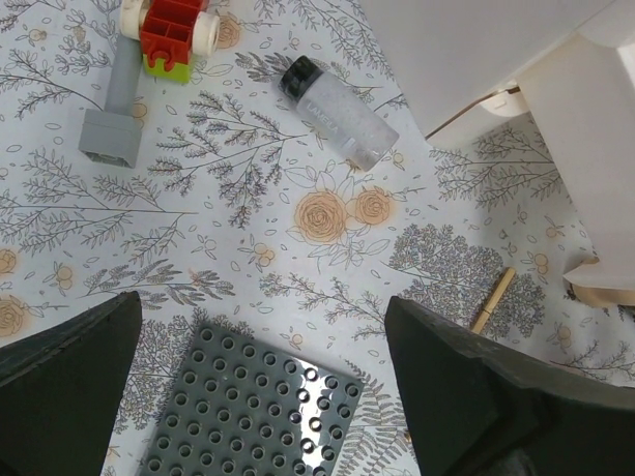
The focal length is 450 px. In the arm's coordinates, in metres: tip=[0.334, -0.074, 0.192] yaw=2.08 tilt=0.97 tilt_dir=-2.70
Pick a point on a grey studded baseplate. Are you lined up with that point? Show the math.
Grey studded baseplate: pixel (251, 432)
Where the gripper would land if lowered straight down: (241, 300)
Error right in the picture ≈ 0.007 m
Error up in the picture ≈ -0.092 m
Picture right, in the arm's axes = (cos(yaw), sin(yaw)) = (cos(2.08), sin(2.08)) = (-0.487, 0.873)
Picture up, in the arm's axes = (-sin(yaw), cos(yaw)) = (-0.873, -0.487)
Move = error right * picture right + error up * picture up = 0.007 * (-0.487, 0.873) + (-0.092) * (-0.873, -0.487) = (0.077, 0.051) m
New position = tip + move = (0.334, -0.074) + (0.077, 0.051) = (0.411, -0.023) m
Length of the move = sqrt(0.077^2 + 0.051^2) = 0.092 m
Lined up (within 0.02 m)? 0.092 >= 0.02, so no
